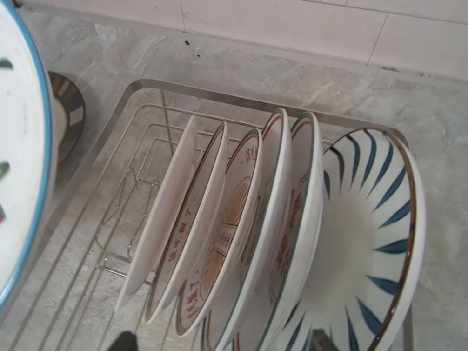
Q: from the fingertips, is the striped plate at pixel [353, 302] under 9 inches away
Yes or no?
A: yes
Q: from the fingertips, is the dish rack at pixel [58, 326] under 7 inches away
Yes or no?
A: no
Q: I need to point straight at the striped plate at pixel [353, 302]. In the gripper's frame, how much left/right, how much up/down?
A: 3.5 inches right, 3.2 inches down
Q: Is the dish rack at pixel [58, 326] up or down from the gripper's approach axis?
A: down
